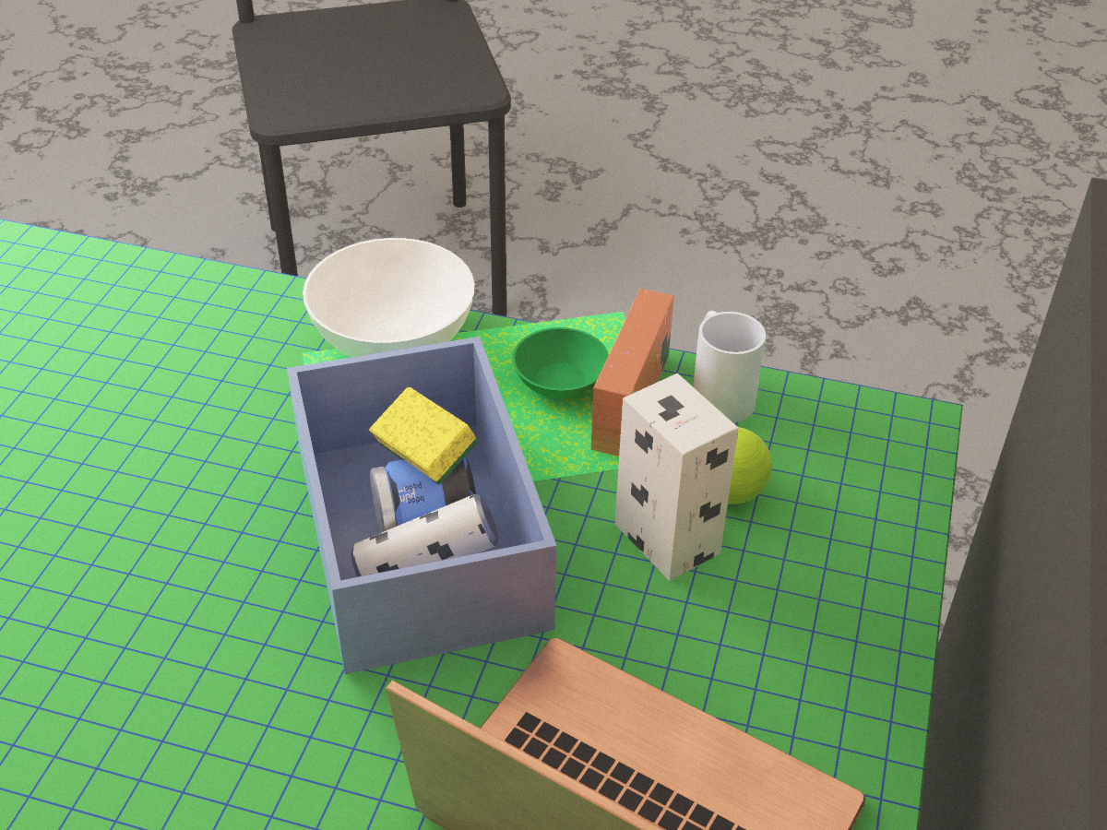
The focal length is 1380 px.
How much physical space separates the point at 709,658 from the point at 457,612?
0.240m

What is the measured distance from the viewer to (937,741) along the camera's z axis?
162.3 centimetres

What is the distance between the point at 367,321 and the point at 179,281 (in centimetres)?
25.2

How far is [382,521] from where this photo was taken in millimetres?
1331

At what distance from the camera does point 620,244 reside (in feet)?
9.171

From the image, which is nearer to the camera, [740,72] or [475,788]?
[475,788]

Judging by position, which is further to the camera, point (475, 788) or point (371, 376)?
point (371, 376)

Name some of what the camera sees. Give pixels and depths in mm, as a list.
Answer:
- box [631,365]: 1446 mm

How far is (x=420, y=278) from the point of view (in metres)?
1.645

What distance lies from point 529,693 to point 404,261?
0.616 meters

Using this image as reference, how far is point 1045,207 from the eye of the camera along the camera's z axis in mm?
2912

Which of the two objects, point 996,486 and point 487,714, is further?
point 996,486

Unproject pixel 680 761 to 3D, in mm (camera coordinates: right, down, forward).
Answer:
(109, 299, 1186)

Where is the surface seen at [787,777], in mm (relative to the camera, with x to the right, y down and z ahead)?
(200, 310, 1175)

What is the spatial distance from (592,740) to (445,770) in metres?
0.187

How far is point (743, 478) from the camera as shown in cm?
137.7

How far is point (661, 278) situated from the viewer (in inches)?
106.82

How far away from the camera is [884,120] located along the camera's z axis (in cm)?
316.5
